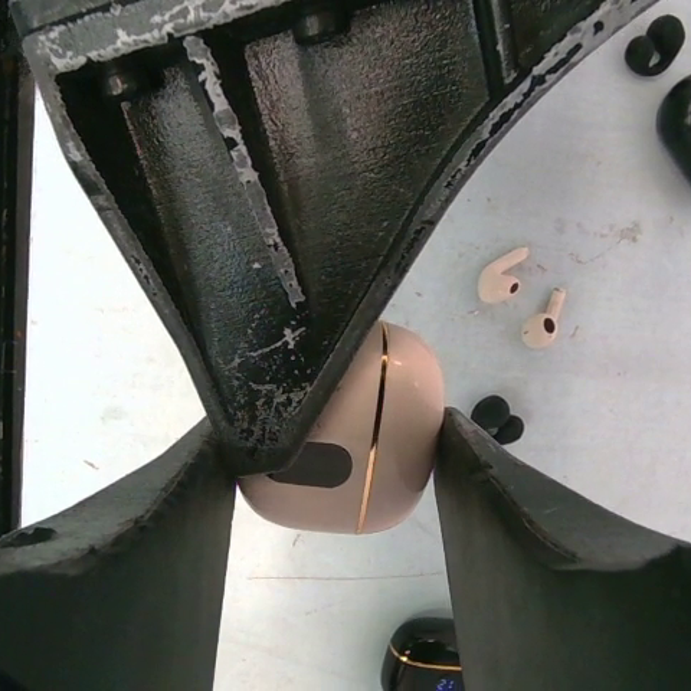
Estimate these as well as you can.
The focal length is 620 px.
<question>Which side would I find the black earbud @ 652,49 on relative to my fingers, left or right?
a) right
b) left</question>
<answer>a)</answer>
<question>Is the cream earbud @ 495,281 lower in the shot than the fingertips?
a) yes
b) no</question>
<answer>b)</answer>
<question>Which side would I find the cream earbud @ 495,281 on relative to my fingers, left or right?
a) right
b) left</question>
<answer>a)</answer>
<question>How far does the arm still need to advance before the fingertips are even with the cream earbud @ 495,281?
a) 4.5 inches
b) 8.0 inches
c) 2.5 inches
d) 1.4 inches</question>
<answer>a)</answer>
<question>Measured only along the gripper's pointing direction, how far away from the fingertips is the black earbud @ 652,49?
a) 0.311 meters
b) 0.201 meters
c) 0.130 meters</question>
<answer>b)</answer>
